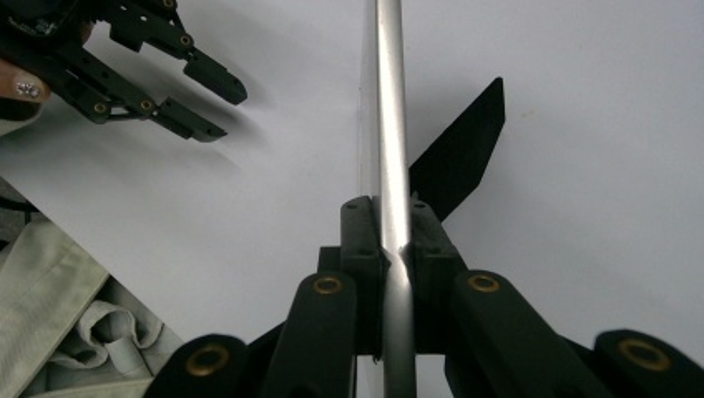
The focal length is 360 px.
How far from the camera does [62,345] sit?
1.024 feet

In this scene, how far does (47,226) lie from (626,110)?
19.27 inches

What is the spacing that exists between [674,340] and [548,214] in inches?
3.78

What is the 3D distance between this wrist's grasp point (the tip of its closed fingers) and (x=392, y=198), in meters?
0.03

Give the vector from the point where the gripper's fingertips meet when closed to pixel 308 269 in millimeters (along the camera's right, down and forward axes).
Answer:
(-38, 41, 131)

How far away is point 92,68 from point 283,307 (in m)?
0.18

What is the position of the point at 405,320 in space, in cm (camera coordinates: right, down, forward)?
(1.1, 2.6, 7.6)

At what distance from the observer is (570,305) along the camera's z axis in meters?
0.22

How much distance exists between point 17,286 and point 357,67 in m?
0.35

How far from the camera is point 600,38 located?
9.47 inches

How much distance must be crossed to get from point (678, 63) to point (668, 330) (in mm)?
167

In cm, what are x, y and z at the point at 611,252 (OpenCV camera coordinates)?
(15.8, 3.3, 21.7)

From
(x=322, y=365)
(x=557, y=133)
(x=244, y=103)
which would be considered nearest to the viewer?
(x=322, y=365)

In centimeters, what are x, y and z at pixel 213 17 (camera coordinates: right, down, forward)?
(-11.1, -14.6, 28.9)

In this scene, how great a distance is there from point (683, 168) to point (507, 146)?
10.4cm

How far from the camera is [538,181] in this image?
23.0 cm

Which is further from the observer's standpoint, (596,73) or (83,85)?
(596,73)

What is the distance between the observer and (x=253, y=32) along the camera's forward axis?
0.28 meters

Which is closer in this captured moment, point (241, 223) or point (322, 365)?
point (322, 365)

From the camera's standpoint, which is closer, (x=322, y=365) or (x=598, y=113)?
(x=322, y=365)

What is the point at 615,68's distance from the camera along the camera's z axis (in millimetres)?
236

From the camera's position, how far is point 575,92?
0.24m

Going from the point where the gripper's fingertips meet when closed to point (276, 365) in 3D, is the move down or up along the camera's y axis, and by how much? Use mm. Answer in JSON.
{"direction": "down", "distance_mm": 17}

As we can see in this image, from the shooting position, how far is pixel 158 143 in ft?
0.91

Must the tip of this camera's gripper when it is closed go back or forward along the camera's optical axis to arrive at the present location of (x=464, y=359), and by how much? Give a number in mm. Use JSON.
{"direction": "back", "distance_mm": 45}

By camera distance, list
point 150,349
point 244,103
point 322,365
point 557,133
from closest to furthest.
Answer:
point 322,365 < point 557,133 < point 244,103 < point 150,349

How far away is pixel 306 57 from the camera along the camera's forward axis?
0.885 ft
